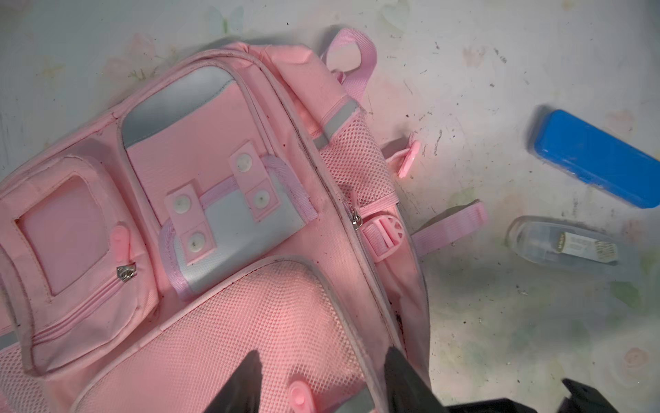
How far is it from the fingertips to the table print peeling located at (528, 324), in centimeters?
around 31.1 centimetres

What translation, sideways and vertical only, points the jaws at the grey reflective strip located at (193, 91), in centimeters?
10.8 centimetres to the left / 9.5 centimetres up

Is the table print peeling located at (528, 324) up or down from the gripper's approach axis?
down

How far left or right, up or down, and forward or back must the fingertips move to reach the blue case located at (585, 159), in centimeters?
30.1 centimetres to the right / 3.3 centimetres up / 19.9 centimetres forward

